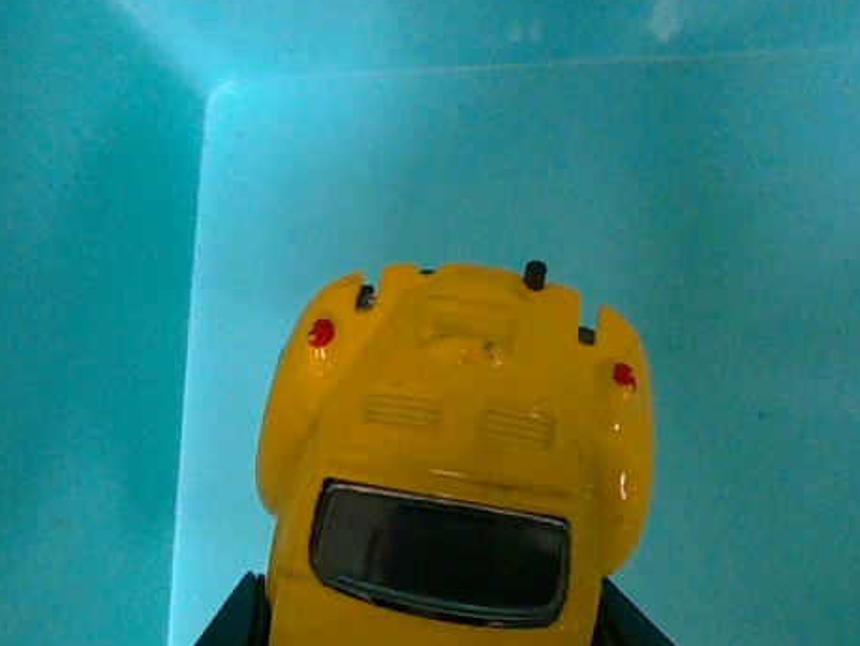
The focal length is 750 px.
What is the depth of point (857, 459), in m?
0.169
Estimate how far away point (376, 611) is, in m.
0.076
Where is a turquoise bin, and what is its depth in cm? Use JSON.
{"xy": [147, 151], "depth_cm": 18.3}
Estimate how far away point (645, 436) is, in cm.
8.3
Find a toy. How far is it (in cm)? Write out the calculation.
Position in the image: (457, 442)
Endpoints: (271, 560), (624, 560)
Size in pixels = 624 − 271 = 353 px
True size ≈ 4.0 cm
Depth = focal length × true size / size in pixels = 750 × 4.0 / 353 = 8.5 cm
